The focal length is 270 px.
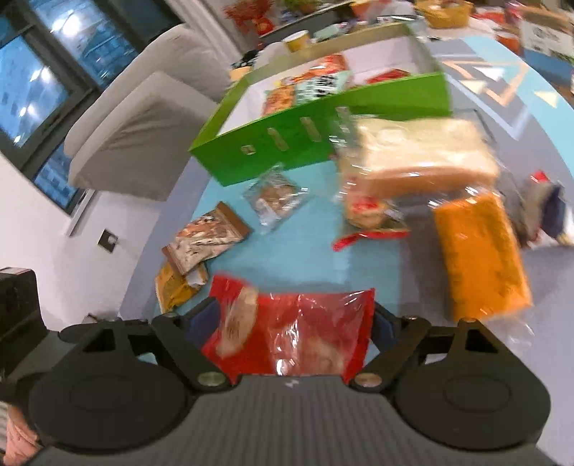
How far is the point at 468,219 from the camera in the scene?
0.120m

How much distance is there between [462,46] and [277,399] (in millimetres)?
490

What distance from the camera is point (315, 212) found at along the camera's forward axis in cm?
22.7

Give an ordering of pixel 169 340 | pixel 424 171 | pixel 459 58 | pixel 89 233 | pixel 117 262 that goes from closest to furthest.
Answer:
pixel 169 340, pixel 424 171, pixel 459 58, pixel 89 233, pixel 117 262

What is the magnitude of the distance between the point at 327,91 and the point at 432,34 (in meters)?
0.639

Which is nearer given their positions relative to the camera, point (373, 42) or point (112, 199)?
point (373, 42)

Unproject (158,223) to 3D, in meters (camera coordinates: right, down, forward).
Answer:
(-0.200, -0.023, 0.372)

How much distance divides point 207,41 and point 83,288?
1979mm

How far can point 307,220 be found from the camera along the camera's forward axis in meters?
0.225

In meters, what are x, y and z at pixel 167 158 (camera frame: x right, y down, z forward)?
(-0.326, -0.213, 0.636)

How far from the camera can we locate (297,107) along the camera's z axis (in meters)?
0.210

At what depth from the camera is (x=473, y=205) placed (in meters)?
0.121

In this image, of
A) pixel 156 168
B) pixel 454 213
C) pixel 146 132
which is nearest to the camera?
pixel 454 213

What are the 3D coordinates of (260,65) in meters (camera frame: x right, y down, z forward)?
(-0.091, -0.552, 0.714)

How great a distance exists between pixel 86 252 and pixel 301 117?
1.114 metres

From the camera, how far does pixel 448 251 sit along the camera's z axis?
0.397 feet

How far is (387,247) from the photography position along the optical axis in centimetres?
17.7

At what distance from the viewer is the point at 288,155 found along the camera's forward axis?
0.858 feet

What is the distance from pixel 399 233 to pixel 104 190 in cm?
90.8

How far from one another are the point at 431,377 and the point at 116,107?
67.9 cm

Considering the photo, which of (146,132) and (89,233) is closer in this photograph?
(146,132)

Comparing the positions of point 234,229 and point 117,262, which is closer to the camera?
point 234,229

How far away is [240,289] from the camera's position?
0.143 meters
